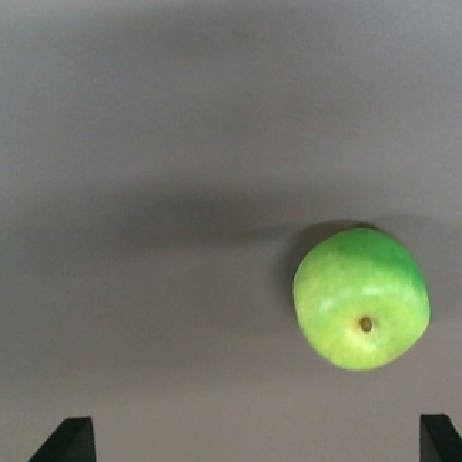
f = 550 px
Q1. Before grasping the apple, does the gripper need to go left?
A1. No

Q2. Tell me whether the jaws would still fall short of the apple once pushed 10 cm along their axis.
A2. Yes

